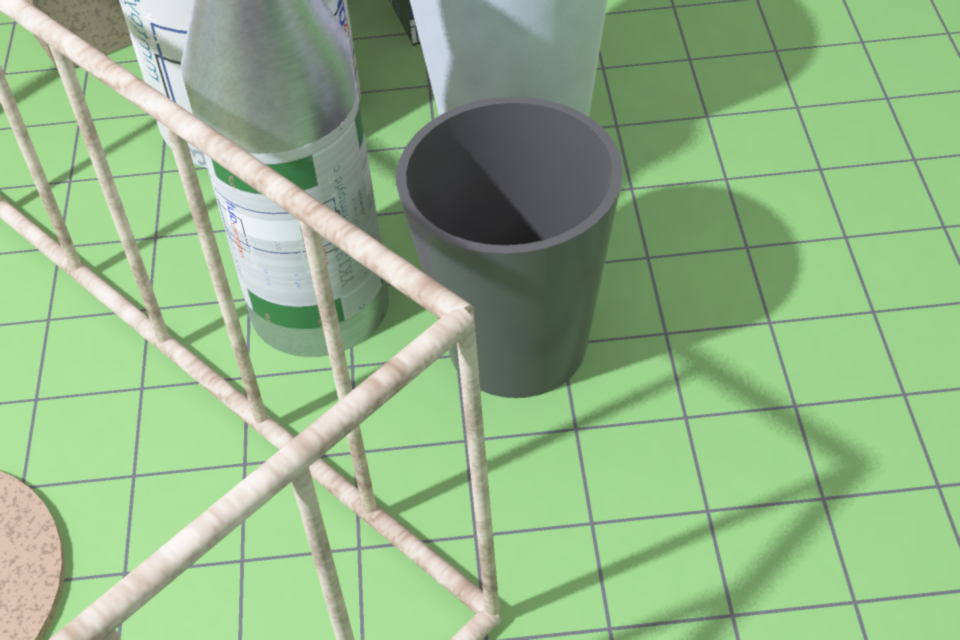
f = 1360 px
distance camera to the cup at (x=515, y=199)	446 mm.
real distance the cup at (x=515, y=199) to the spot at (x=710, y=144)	112 mm.
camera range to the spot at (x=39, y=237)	498 mm.
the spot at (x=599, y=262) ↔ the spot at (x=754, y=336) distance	79 mm.
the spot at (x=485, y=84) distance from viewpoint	468 mm.
